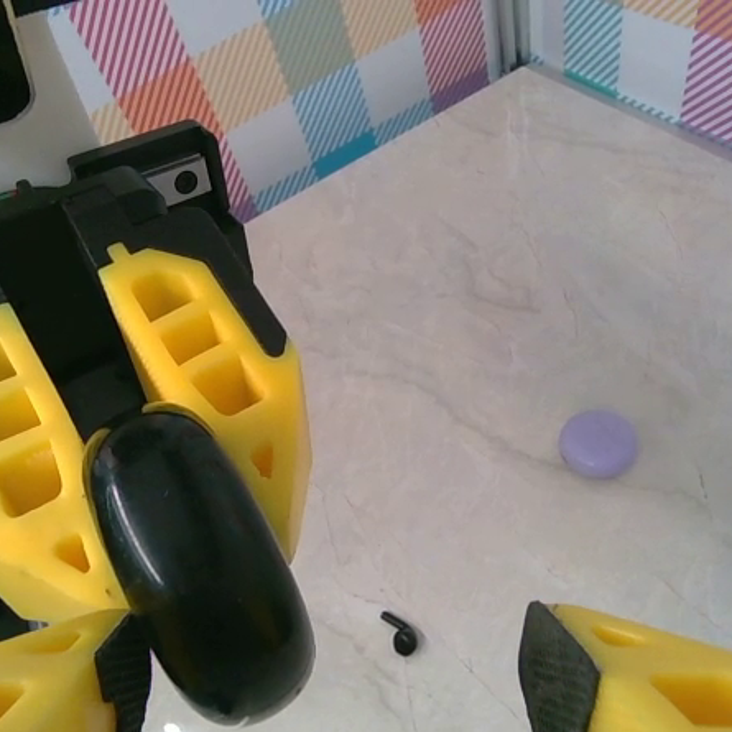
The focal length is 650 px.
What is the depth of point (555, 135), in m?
0.67
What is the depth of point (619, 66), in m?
0.68
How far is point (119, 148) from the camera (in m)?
0.15
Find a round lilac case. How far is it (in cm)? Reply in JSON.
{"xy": [599, 441], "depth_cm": 44.1}
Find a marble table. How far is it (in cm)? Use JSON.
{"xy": [662, 247], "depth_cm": 54.3}
